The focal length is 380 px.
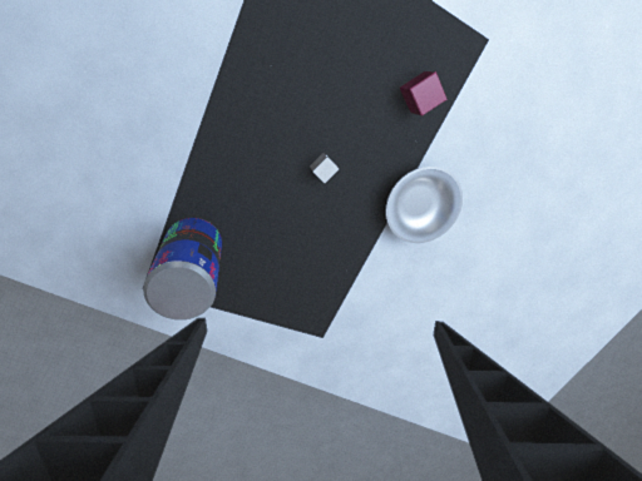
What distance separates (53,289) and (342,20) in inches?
18.16

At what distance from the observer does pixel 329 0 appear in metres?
0.388

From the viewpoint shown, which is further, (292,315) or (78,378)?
(78,378)

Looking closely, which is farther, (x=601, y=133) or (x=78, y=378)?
(x=78, y=378)

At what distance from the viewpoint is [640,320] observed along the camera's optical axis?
1.891 meters

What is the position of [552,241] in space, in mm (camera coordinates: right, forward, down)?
(351, 572, 1)

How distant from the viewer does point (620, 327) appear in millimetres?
682

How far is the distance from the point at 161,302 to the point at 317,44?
310mm

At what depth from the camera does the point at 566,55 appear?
458mm

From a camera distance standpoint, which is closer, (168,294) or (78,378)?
(168,294)

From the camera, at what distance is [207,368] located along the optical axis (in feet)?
5.016

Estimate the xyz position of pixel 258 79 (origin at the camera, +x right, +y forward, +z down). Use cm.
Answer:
(-6.7, 40.7, -17.4)

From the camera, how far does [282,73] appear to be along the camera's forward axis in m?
0.408

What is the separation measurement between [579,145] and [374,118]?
11.69 inches

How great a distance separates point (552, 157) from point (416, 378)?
40.1 cm

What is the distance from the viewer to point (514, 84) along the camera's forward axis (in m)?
0.461

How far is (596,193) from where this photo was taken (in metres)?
0.550
